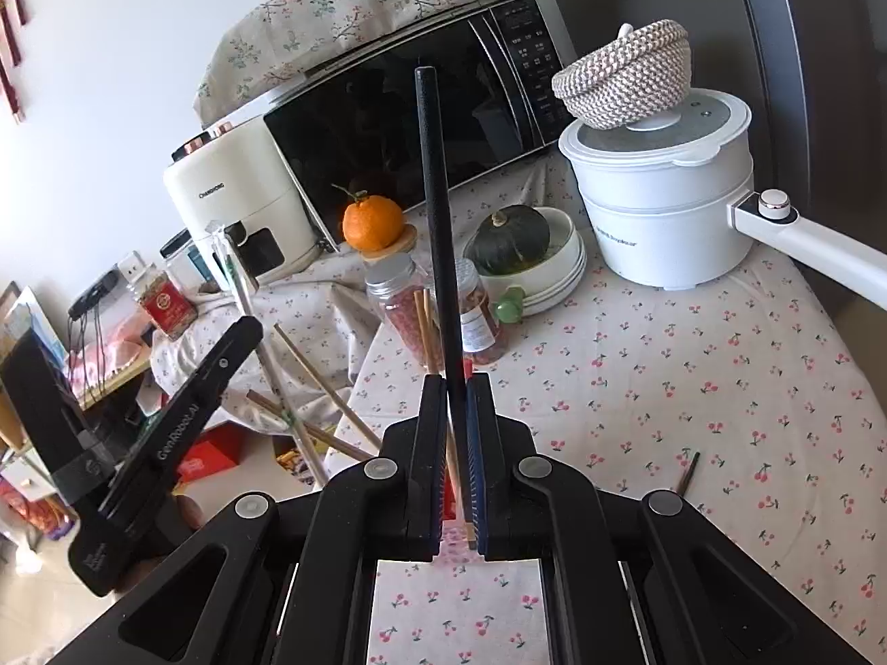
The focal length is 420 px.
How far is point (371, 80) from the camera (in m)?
0.538
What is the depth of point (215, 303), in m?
0.717
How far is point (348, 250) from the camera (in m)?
0.703
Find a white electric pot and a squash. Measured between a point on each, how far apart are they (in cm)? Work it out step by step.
White electric pot: at (677, 211), depth ≈ 37.6 cm
Squash: at (510, 241), depth ≈ 50.0 cm
Gap in the image plane ≈ 15.8 cm
Depth gap = 50.0 - 37.6 = 12.4 cm
Distance = √(gap in the image plane² + depth gap²) = √(15.8² + 12.4²) = 20.1 cm
